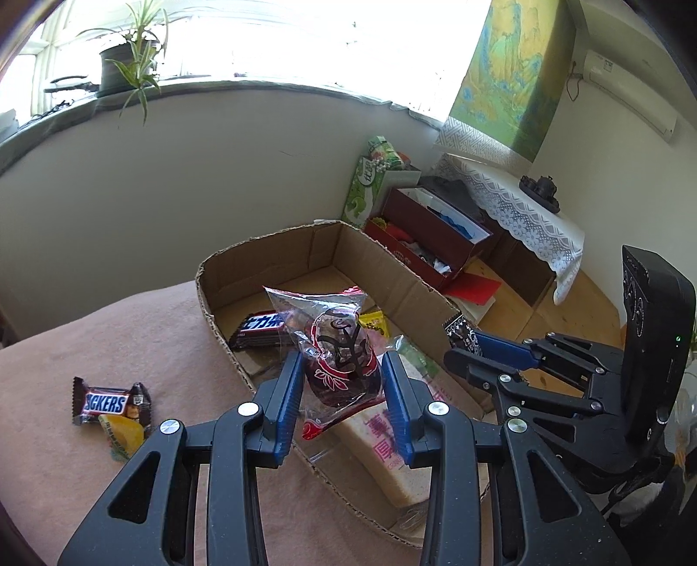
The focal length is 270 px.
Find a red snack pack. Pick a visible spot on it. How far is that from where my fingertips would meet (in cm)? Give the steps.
Where the fingertips would meet: at (343, 359), depth ≈ 13.1 cm
Red snack pack: at (342, 370), depth ≈ 10.7 cm
Ahead = object depth - fingertip depth = 10.7 - 13.1 = -2.4 cm
Right of the fingertips ≈ 0.0 cm
Down from the fingertips ≈ -0.2 cm
Straight-line distance = √(ahead² + right² + down²) = √((-2.4)² + 0.0² + (-0.2)²) = 2.4 cm
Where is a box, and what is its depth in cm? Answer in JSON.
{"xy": [405, 209], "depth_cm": 74.5}
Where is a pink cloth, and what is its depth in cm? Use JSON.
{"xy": [153, 338], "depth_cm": 19.3}
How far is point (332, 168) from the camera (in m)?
0.737
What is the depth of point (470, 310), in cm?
67.8
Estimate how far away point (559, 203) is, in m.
1.488
